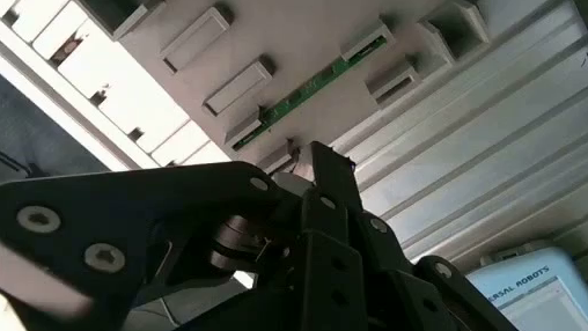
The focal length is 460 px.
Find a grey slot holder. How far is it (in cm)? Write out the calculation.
Location: (213, 23)
Endpoints: (168, 64), (223, 14)
Span in pixels = √((223 - 168)² + (64 - 14)²) = 74 px
Physical span ≈ 5.4 cm
Depth = focal length · physical span / span in pixels = 460 · 5.4 / 74 = 33.6 cm
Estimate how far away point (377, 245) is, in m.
0.118
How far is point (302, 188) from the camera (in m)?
0.133
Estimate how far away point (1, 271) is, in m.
0.072
